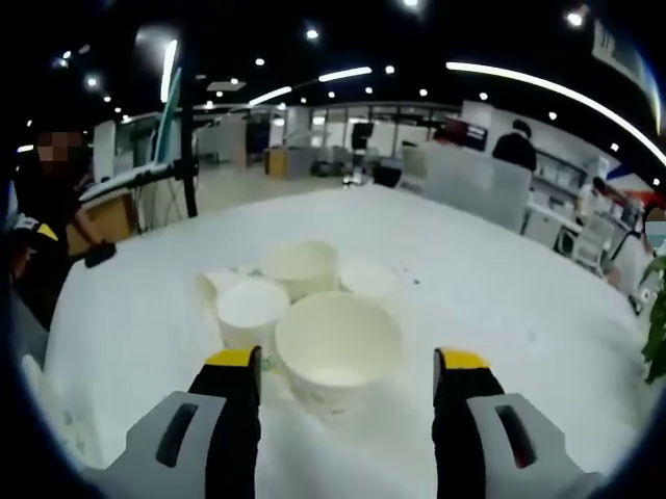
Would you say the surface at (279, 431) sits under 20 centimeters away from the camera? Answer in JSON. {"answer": true}
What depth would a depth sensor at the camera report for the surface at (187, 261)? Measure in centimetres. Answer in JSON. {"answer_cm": 30.2}
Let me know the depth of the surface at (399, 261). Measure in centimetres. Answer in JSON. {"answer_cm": 37.0}
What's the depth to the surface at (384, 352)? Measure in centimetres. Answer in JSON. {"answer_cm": 11.3}
